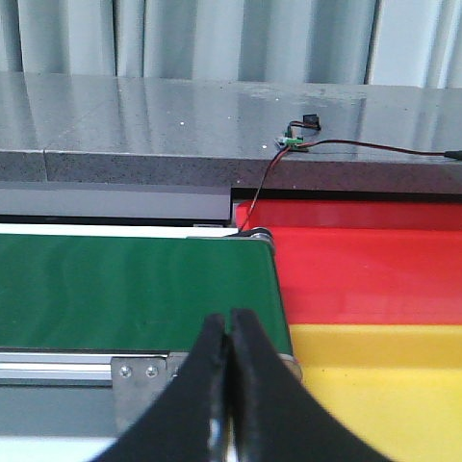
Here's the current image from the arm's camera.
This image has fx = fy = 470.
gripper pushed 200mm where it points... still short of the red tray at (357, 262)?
yes

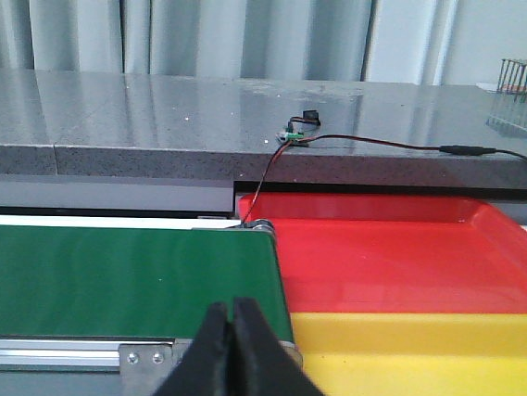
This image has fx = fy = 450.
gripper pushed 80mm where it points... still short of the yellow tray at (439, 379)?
yes

